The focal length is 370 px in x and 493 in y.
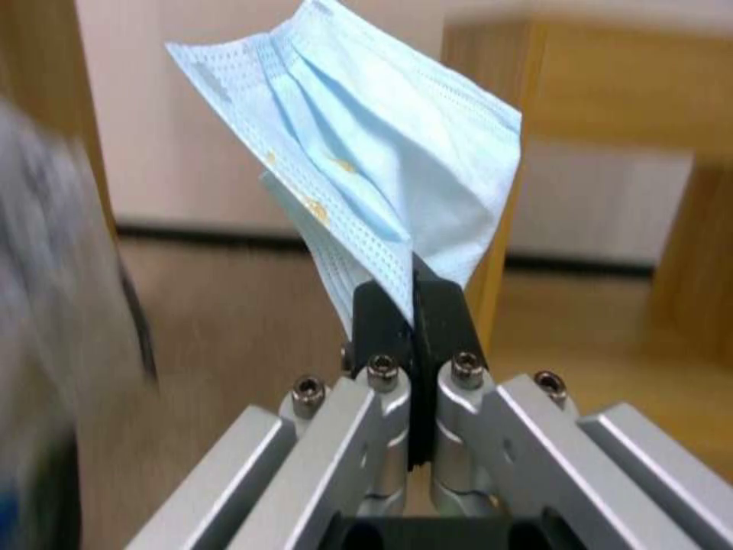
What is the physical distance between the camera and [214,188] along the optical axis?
1.008 meters

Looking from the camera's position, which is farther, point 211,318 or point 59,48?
point 211,318

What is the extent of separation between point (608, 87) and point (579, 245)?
816mm

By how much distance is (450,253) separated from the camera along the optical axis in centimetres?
14.4

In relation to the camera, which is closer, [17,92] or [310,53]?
[310,53]

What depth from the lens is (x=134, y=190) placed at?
1.008 metres

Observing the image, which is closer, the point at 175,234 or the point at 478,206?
the point at 478,206

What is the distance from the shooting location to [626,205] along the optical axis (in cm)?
100.9

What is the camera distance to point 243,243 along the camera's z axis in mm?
1052

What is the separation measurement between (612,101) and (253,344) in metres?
0.651

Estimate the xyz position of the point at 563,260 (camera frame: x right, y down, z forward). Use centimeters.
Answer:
(56.1, -2.6, 106.9)

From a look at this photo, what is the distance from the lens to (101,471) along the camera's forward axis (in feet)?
1.729

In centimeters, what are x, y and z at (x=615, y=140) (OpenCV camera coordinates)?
(23.9, -9.5, 35.7)

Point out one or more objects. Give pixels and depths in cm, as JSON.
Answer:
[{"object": "pale blue pleated mask", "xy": [382, 153], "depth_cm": 14.6}]

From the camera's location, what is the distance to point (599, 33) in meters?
0.318

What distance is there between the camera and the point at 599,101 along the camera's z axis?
13.33 inches

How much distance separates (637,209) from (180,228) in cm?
127.0

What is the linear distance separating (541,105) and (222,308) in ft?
2.338
